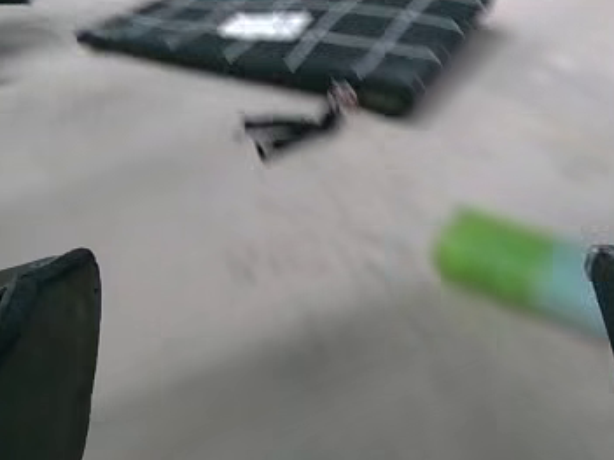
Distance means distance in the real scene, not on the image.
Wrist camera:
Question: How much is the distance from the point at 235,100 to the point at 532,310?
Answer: 18.7 centimetres

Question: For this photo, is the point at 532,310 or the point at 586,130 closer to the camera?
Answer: the point at 532,310

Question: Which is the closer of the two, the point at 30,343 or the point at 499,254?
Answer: the point at 30,343

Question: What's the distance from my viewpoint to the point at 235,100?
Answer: 34.7 centimetres

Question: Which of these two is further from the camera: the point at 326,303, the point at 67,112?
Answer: the point at 67,112

